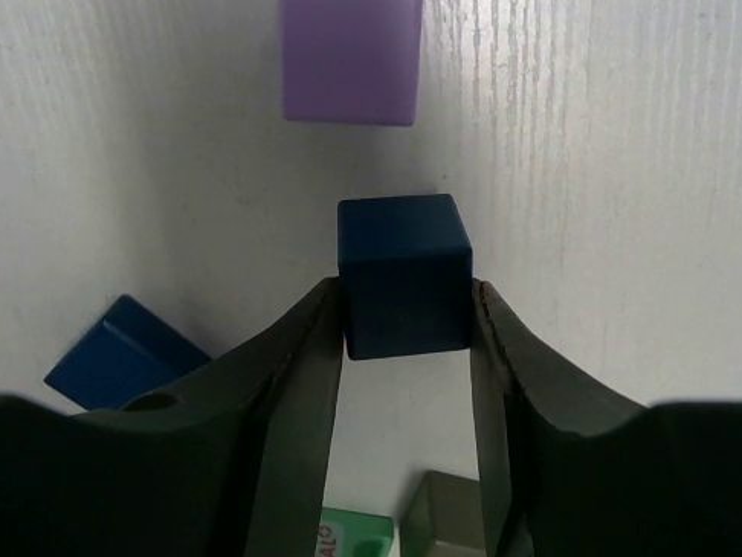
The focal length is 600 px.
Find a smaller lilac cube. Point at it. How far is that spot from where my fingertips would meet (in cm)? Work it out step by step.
Where the fingertips would meet: at (408, 294), depth ≈ 14.9 cm
Smaller lilac cube: at (350, 34), depth ≈ 12.5 cm
Forward = object depth − fingertip depth = 12.5 − 14.9 = -2.4 cm
Right of the fingertips ≈ -1.1 cm
Down from the fingertips ≈ -5.7 cm
Distance = √(forward² + right² + down²) = √((-2.4)² + (-1.1)² + (-5.7)²) = 6.3 cm
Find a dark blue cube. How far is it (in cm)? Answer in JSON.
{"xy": [405, 247], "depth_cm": 13.4}
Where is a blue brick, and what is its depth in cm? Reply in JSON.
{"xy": [130, 354], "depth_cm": 16.6}
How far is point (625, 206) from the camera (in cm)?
17.7
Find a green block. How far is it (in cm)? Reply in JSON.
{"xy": [353, 545], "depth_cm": 19.8}
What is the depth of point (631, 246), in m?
0.182
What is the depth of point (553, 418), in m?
0.067
